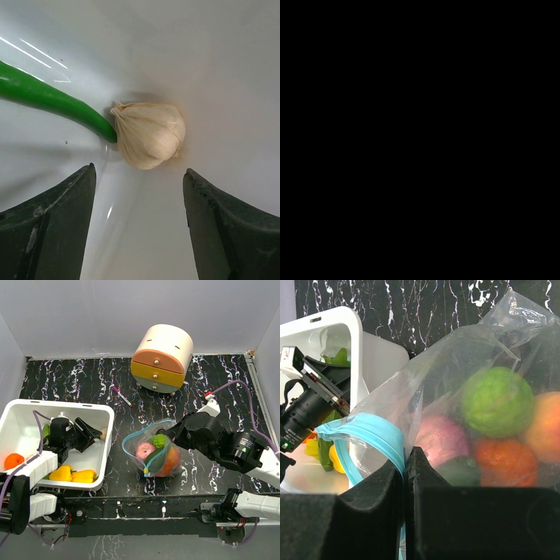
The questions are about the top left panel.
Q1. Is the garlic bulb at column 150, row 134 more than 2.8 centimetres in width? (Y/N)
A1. Y

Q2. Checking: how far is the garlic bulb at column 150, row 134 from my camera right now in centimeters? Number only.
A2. 15.6

